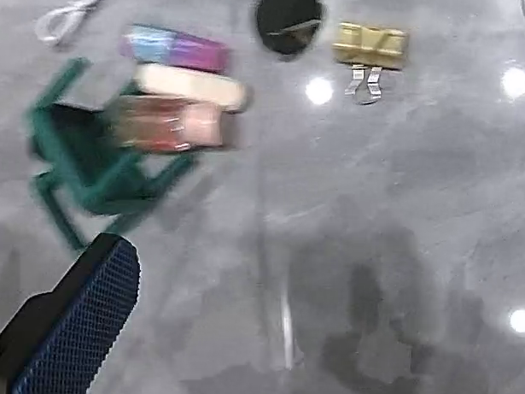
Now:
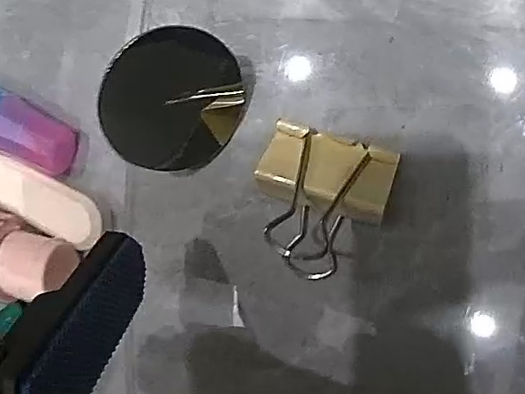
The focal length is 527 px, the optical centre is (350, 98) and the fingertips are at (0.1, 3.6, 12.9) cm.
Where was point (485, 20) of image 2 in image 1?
out of view
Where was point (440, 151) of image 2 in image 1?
[427, 30]
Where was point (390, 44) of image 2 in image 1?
out of view
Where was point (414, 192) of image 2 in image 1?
[415, 51]
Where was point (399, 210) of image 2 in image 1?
[409, 61]
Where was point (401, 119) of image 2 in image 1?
[405, 16]
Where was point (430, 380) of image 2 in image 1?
[440, 158]
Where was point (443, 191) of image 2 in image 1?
[430, 50]
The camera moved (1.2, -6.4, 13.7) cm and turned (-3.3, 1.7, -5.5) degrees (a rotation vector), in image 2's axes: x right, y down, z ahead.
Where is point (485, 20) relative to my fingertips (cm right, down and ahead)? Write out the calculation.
Same point in image 1: out of view, so can't triangulate
Estimated depth ≈ 15.3 cm
Right of the camera = (x - centre x) * depth / focal length = (485 - 350) * 15.3 / 527 = 3.9 cm
Down from the camera = (y - centre y) * depth / focal length = (20 - 98) * 15.3 / 527 = -2.3 cm
From the fingertips = (right, down, depth) - fingertips = (3.9, -2.3, 15.3) - (0.1, 3.6, 12.9) = (3.8, -5.9, 2.4) cm
Would closing now pinch that exact spot? no
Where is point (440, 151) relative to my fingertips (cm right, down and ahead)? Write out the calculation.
Same point in image 1: (427, 30)
Lens distortion: small
With the camera's turn undone = (427, 30) rotated by (3.3, -1.7, 5.5) degrees = (419, 6)
Shift in y = 6 - 151 = -145 px
Pixels from centre = 6 - 98 = -92 px
Depth = (focal length * move down - pixels from centre * move ahead) / shift = (527 * (-6.4) - (-92) * 13.7) / (-145) = (-3372.8 - (-1260.4)) / (-145) = -2112.4 / (-145) = 14.6 cm
Right of the camera = (x - centre x) * depth / focal length = (440 - 350) * 14.6 / 527 = 2.5 cm
Down from the camera = (y - centre y) * depth / focal length = (151 - 98) * 14.6 / 527 = 1.5 cm
From the fingertips = (right, down, depth) - fingertips = (2.5, 1.5, 14.6) - (0.1, 3.6, 12.9) = (2.4, -2.1, 1.7) cm
Would closing now pinch that exact spot? no
